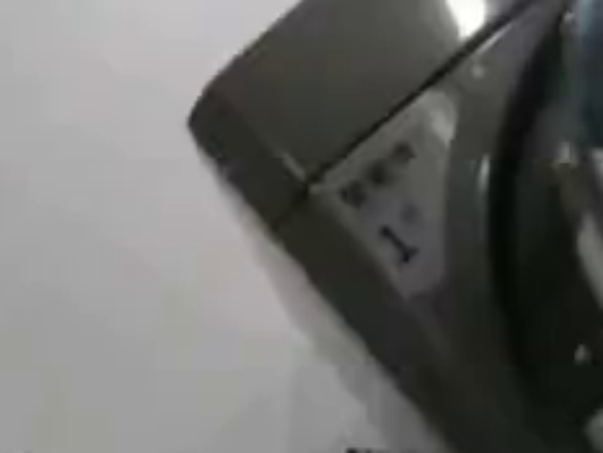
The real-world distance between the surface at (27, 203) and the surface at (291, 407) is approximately 0.64 metres.
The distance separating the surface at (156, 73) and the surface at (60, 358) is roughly 0.57 metres.
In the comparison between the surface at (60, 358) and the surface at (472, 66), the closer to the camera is the surface at (472, 66).
